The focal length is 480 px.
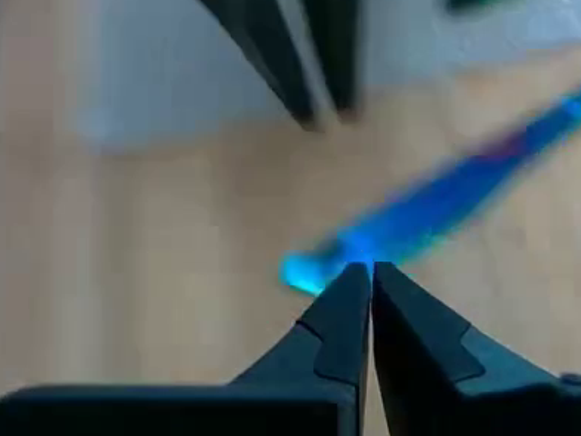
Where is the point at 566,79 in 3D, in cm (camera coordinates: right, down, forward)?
(9.9, -5.0, 16.2)

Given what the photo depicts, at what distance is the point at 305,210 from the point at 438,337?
9.8cm

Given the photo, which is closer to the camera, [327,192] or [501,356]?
[501,356]

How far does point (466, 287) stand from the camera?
14.7 centimetres

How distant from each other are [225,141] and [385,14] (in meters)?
0.080

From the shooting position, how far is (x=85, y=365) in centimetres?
16.3

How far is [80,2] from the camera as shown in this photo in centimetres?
21.3

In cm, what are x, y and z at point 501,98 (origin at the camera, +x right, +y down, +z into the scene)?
(7.6, -4.3, 16.5)

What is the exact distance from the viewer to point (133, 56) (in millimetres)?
198

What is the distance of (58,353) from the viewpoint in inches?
6.53

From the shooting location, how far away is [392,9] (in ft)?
0.603

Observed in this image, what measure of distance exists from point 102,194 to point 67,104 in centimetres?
4.5

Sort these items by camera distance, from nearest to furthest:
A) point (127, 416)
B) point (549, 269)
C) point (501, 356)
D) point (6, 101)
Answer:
point (127, 416) < point (501, 356) < point (549, 269) < point (6, 101)

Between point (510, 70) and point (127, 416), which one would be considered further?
point (510, 70)

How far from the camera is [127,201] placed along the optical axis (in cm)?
17.7

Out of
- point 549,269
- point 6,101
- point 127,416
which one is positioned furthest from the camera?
point 6,101

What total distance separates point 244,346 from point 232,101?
0.293 ft

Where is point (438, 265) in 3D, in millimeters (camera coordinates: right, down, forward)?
(48, 15, 151)

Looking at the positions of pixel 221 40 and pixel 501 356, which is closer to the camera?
pixel 501 356

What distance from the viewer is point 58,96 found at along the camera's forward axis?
0.199m

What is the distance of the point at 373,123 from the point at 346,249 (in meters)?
0.047

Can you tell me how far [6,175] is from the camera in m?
0.192

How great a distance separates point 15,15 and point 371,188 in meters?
0.176
